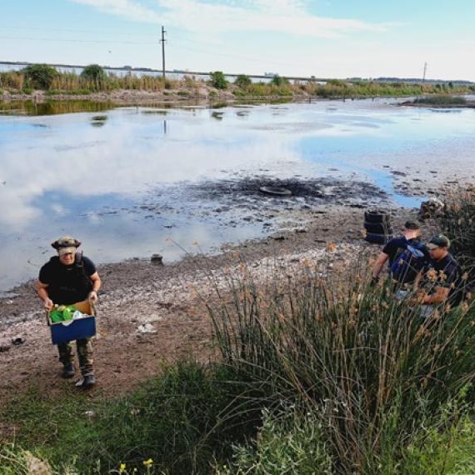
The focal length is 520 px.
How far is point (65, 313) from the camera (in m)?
4.742
